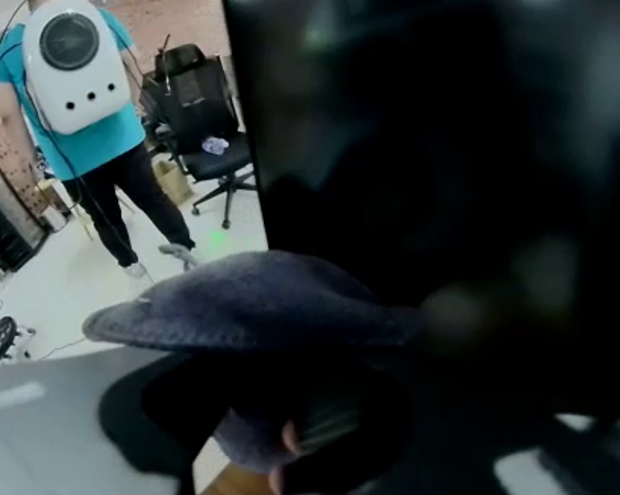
- camera-nearest of the point at [194, 23] and the point at [202, 93]: the point at [202, 93]
- lens-to-point at [228, 218] distance: 5 ft
- the point at [185, 138] camera distance: 4 ft
- nearer item, the point at [61, 224] vs the point at [105, 35]: the point at [105, 35]
- sensor-to-point at [68, 348] distance: 3 ft
- the point at [68, 348] to the point at [194, 23] dist: 15 ft
